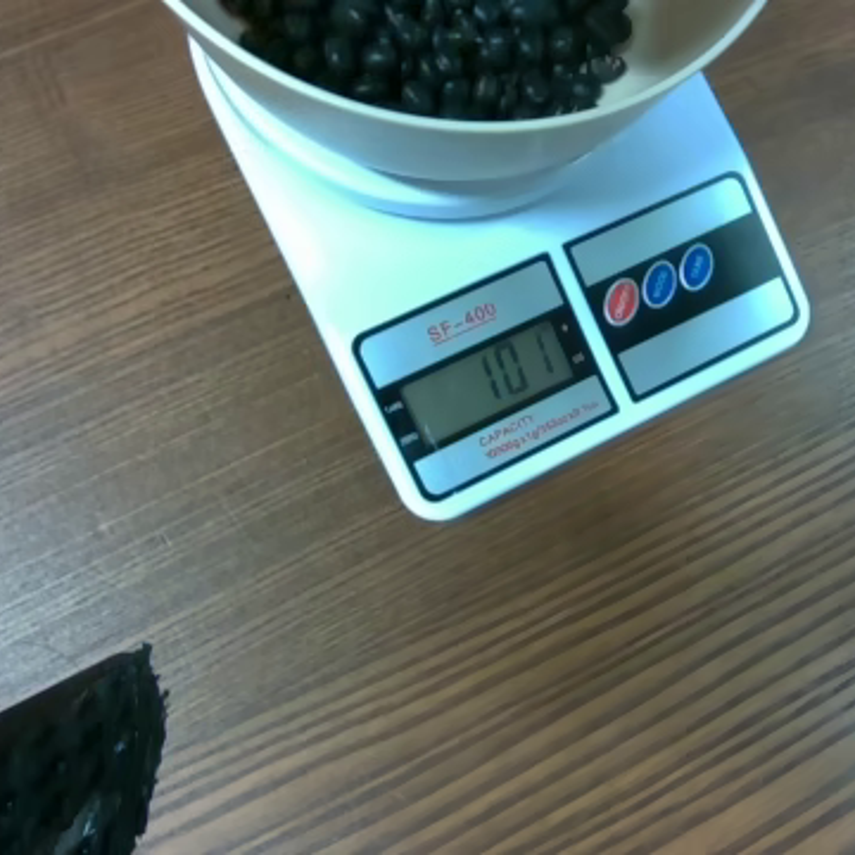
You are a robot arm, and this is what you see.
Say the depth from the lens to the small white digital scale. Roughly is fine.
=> 10 inches.
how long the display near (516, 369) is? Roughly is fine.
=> 2 inches.
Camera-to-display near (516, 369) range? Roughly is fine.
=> 10 inches.
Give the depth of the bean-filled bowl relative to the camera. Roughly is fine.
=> 8 inches.
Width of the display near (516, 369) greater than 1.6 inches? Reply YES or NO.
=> NO.
